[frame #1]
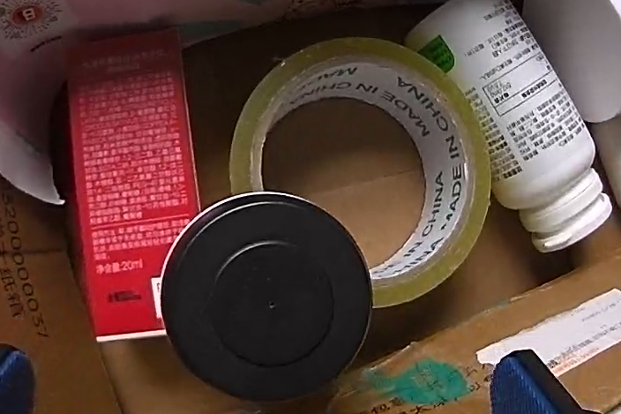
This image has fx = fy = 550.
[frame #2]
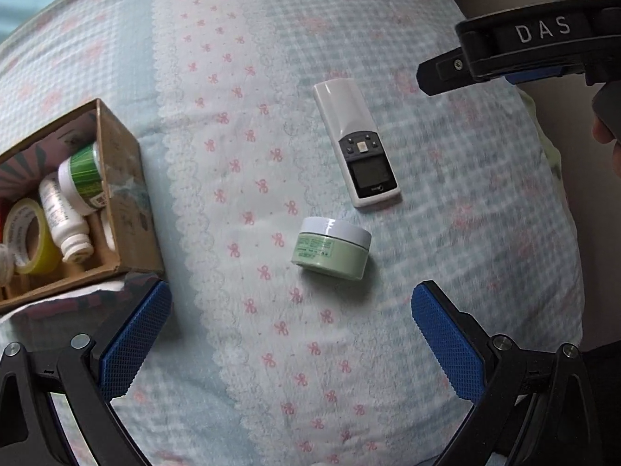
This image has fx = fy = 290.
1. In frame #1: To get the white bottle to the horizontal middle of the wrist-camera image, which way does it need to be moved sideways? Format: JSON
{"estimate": "left"}
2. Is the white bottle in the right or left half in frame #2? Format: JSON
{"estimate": "left"}
